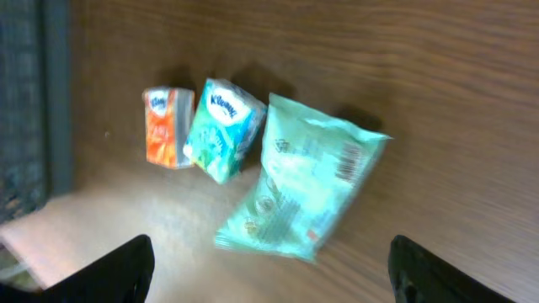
**Using camera axes x right, y up, z backward, what displacement in m would take the gripper's fingertips to the green wipes sachet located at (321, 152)?**
(0.034, 0.033, -0.076)

